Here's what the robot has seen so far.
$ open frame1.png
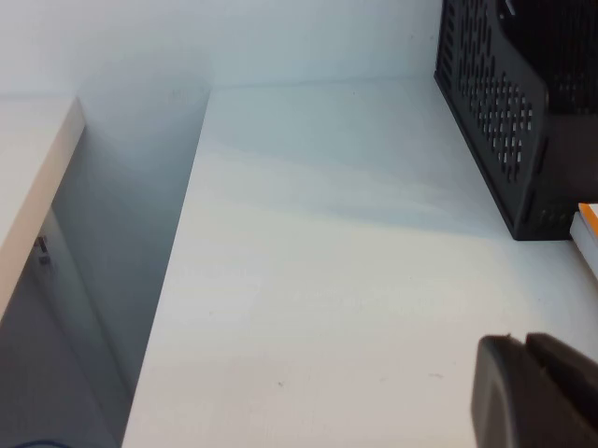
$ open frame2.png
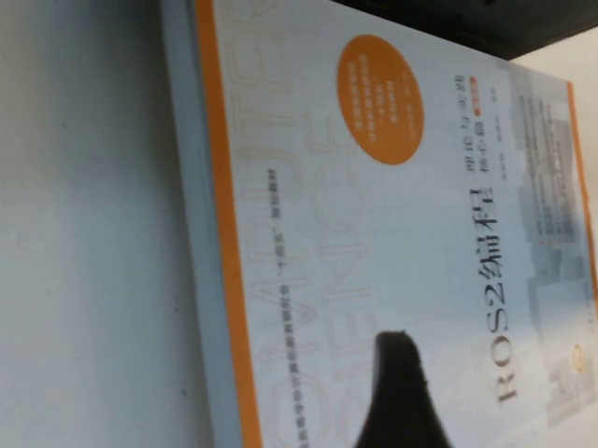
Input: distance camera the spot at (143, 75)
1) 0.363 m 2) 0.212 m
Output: 2) 0.212 m
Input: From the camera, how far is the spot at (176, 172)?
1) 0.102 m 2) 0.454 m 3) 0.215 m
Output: 3) 0.215 m
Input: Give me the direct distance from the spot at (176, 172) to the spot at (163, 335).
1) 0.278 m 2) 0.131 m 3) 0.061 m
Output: 3) 0.061 m
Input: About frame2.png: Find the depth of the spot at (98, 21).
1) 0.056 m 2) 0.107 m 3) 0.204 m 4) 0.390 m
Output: 3) 0.204 m
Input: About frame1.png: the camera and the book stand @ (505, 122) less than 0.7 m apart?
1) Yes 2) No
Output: 1) Yes
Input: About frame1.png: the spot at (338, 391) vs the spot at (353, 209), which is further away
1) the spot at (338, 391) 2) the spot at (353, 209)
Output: 2) the spot at (353, 209)
